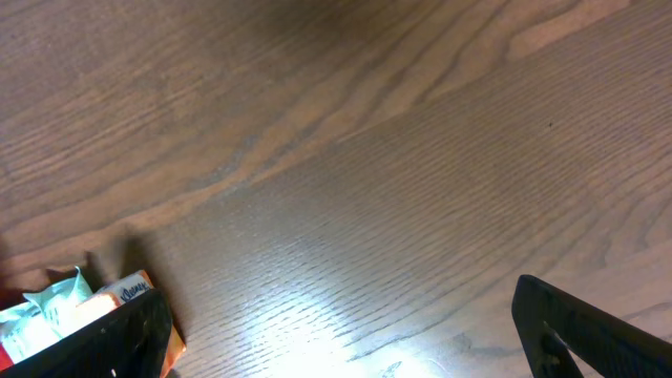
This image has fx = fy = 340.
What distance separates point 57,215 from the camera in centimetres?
26.8
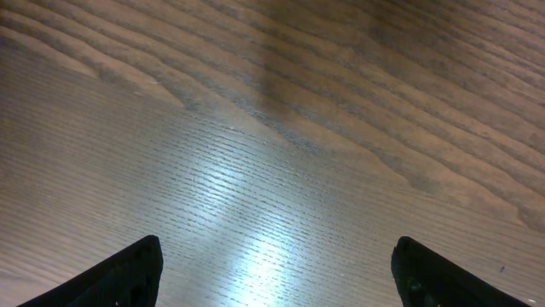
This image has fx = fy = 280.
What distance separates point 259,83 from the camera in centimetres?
17.7
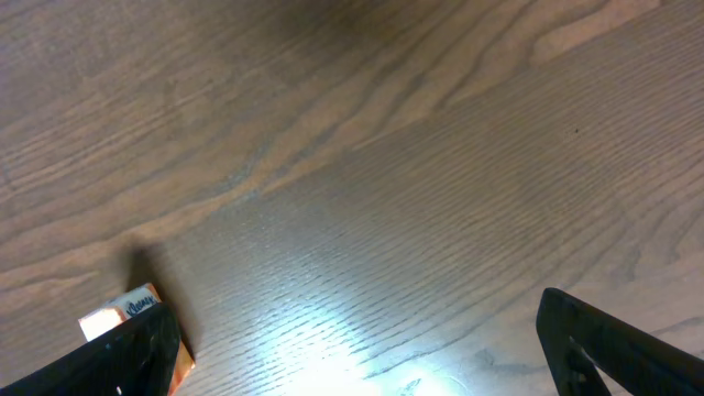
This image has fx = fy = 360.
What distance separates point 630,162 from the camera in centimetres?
26.5
